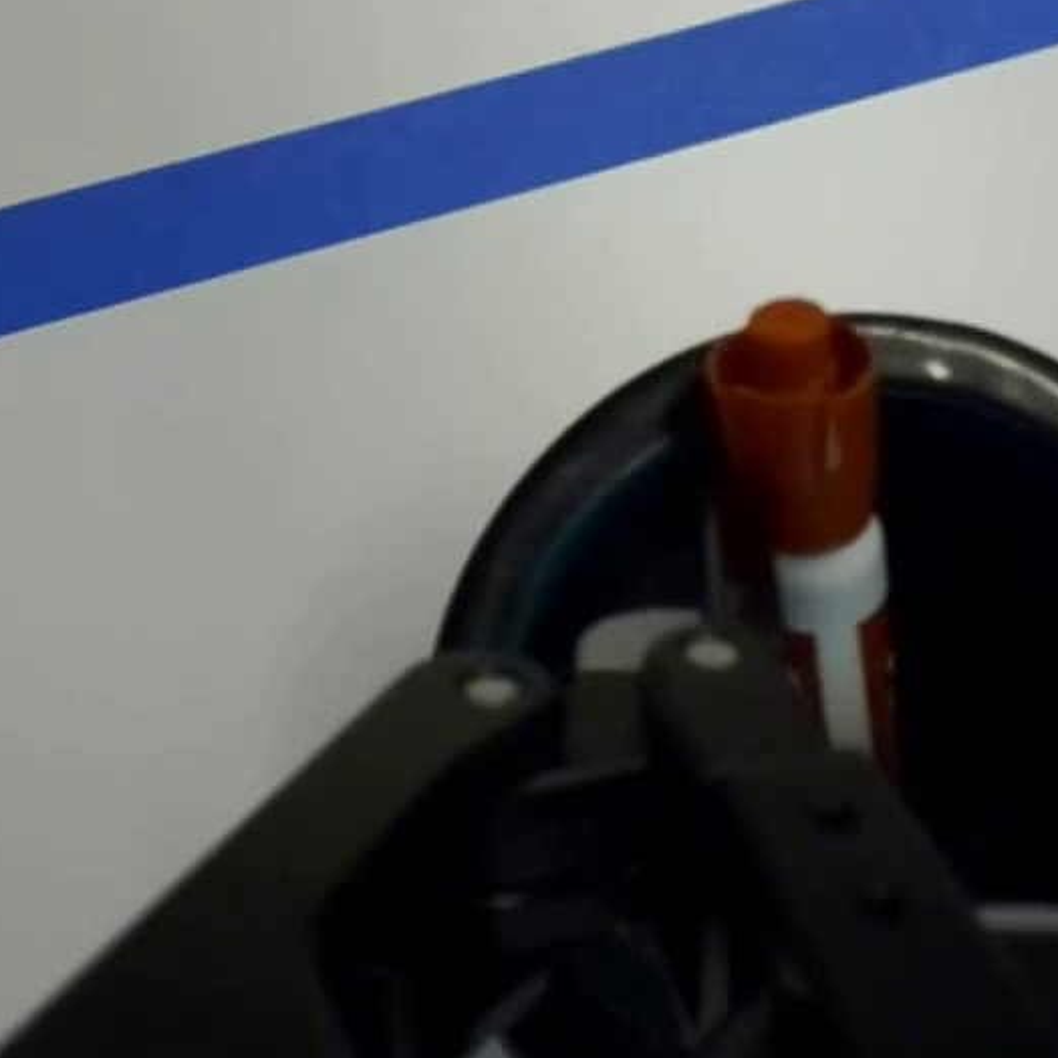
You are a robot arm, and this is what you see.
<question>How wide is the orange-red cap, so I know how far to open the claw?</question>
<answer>1.7 centimetres</answer>
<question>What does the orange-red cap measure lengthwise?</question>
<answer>2.7 centimetres</answer>
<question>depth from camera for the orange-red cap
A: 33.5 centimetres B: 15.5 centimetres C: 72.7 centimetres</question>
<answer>B</answer>
